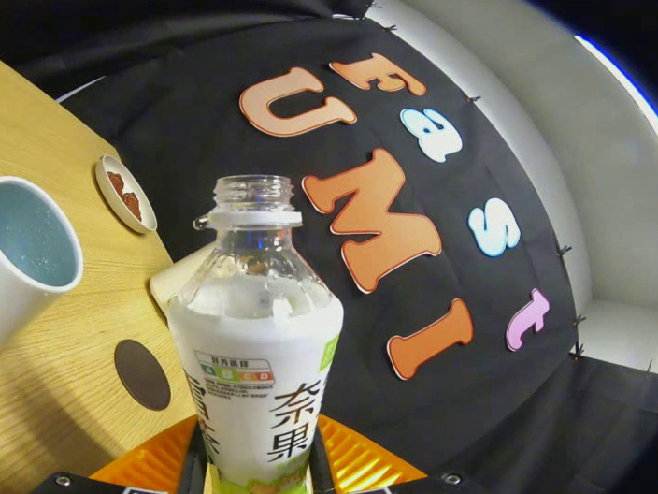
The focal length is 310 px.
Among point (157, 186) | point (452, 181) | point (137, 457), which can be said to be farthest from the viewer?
point (452, 181)

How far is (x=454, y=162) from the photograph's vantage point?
91.5cm

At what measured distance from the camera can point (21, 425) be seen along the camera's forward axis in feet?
0.245

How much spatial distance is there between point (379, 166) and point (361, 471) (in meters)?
0.819

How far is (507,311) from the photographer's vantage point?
869 mm

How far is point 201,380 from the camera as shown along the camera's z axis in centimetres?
7.7

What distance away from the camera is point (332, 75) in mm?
880

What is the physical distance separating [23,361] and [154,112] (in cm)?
87.4

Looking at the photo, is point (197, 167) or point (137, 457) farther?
point (197, 167)

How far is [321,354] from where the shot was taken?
0.084 metres

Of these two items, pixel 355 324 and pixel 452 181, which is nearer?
pixel 355 324

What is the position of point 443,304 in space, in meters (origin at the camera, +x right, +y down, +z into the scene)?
(0.324, 0.168, 0.799)

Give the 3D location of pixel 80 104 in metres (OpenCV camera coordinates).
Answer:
(-0.750, -0.600, 0.654)

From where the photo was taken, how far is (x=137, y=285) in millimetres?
378

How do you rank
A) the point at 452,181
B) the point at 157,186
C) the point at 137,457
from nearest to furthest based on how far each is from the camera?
1. the point at 137,457
2. the point at 157,186
3. the point at 452,181

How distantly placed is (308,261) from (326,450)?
63.6 cm

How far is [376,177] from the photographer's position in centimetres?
80.2

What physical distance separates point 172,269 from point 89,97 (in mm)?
861

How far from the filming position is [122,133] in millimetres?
694

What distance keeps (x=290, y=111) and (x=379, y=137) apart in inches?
10.55

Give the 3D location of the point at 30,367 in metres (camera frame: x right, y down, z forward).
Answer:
(-0.193, 0.085, 0.113)

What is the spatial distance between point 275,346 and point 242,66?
105.2 cm

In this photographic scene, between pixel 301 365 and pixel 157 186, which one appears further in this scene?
pixel 157 186
